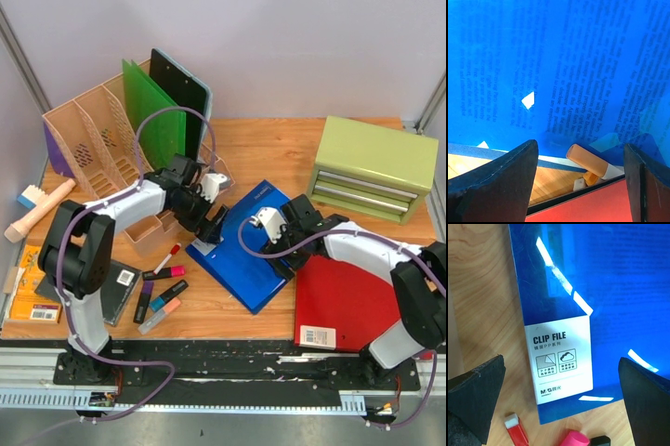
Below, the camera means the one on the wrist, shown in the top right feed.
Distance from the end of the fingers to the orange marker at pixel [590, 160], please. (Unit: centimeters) 1.5
